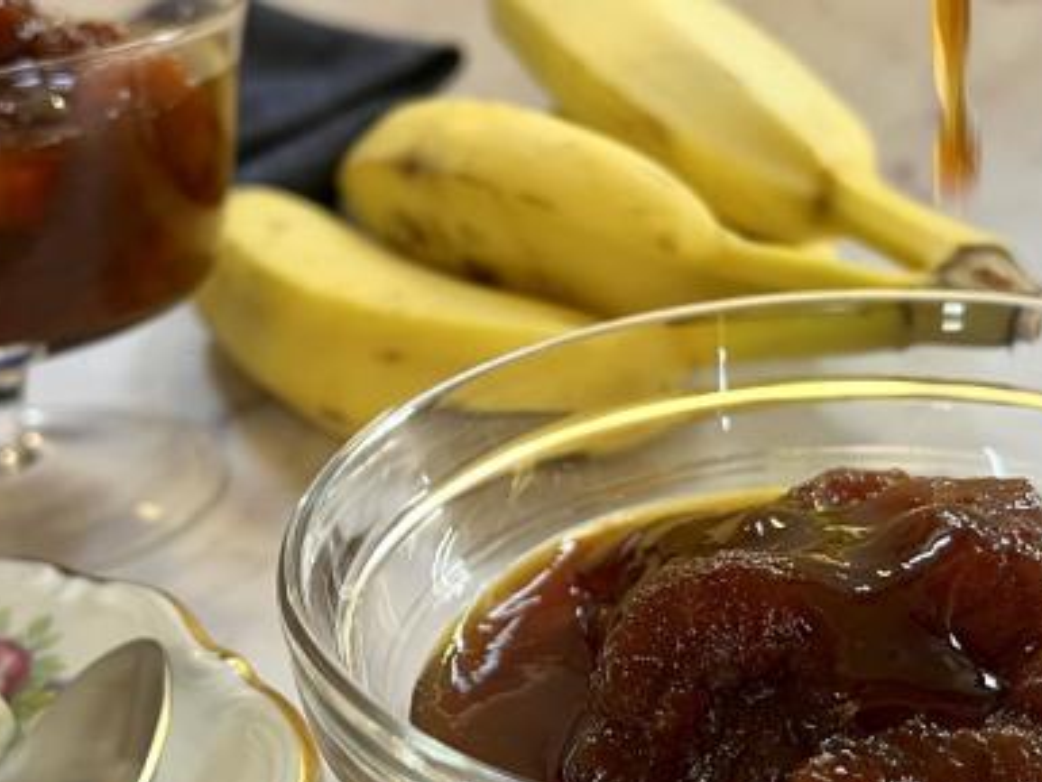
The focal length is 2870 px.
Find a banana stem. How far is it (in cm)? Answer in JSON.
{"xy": [899, 223], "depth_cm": 54.3}
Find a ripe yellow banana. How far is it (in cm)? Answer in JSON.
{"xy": [561, 212], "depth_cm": 54.6}
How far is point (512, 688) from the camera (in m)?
0.402
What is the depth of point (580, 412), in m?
0.458
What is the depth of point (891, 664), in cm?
36.9
